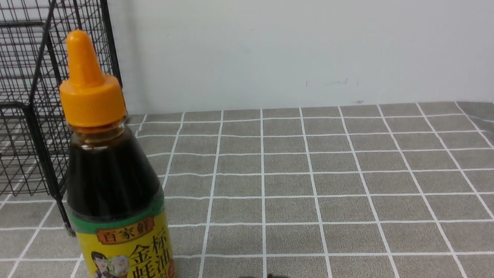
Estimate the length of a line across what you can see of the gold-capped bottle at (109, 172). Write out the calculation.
Actual size ≈ 4.8 cm
Edges: (67, 181), (150, 165)
Apparent size = √((150 - 67)² + (181 - 165)²) = 85 px
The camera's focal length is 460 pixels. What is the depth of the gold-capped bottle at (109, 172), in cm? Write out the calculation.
Depth = focal length × actual size / apparent size = 460 × 4.8 / 85 = 26.0 cm
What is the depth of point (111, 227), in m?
0.27
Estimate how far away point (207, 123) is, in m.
0.57
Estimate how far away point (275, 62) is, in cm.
56.6
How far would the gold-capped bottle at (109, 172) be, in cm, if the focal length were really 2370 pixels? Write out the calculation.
Depth = focal length × actual size / apparent size = 2370 × 4.8 / 85 = 133.8 cm
